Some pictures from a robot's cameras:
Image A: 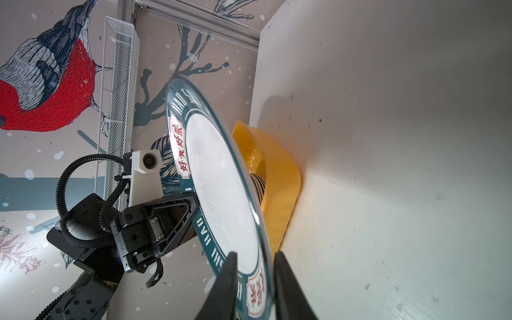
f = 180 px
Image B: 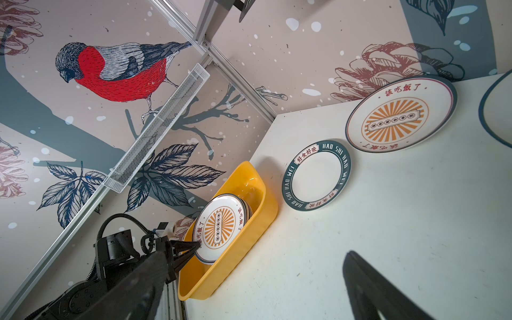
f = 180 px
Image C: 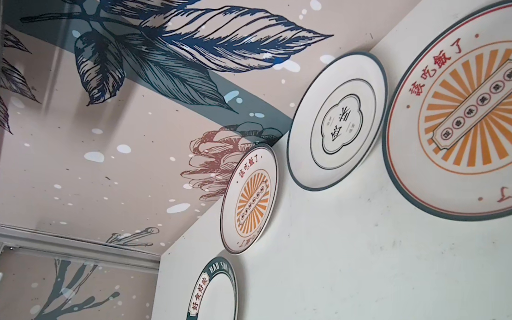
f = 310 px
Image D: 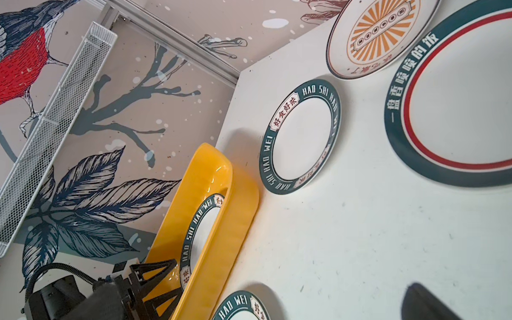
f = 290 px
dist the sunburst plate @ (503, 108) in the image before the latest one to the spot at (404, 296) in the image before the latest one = 16.8 centimetres.
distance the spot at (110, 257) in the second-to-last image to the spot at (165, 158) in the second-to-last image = 41.6 centimetres.
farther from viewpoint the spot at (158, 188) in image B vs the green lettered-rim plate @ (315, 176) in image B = The spot at (158, 188) in image B.
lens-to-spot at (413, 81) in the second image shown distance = 36.5 centimetres.
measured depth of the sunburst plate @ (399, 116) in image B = 35.5 centimetres.
